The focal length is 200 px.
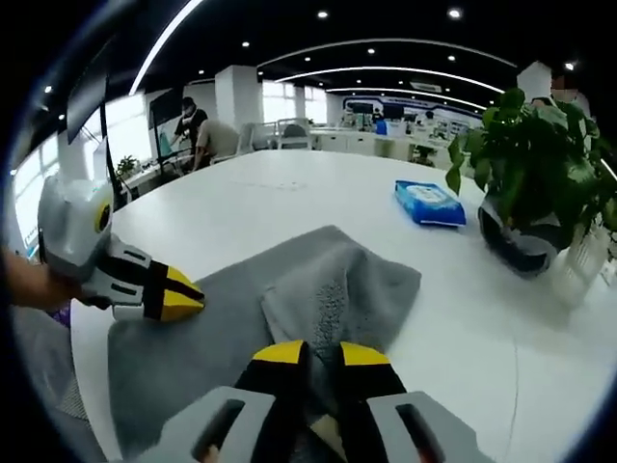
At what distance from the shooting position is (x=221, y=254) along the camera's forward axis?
0.27 metres

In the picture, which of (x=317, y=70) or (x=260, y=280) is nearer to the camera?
(x=260, y=280)

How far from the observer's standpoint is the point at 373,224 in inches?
13.02

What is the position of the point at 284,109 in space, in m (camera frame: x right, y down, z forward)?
(-0.862, -3.700, 4.591)

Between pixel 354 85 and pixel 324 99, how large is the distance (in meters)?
1.12

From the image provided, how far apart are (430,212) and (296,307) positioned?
289 millimetres

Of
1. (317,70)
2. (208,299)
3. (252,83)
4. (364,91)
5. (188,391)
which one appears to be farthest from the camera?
(364,91)

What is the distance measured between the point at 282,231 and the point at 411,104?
6.91 meters

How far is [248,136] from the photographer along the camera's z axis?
1837 millimetres

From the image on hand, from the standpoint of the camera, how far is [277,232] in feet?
1.02

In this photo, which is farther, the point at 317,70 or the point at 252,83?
the point at 317,70

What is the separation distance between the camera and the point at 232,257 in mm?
260

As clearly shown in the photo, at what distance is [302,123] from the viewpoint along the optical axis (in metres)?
2.35

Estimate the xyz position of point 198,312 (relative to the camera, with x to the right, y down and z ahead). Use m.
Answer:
(-0.121, 0.068, 0.174)

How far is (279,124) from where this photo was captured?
2.40 meters

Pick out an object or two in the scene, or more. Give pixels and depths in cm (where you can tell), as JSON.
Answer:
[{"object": "table", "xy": [289, 193], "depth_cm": 46.1}, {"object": "towel", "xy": [193, 347], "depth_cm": 14.1}, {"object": "clear cup", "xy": [583, 270]}, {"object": "blue packet", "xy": [429, 201], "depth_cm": 32.7}, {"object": "potted plant", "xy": [525, 183]}]

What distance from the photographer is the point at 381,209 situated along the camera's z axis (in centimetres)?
38.0

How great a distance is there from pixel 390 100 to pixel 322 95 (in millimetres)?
2219
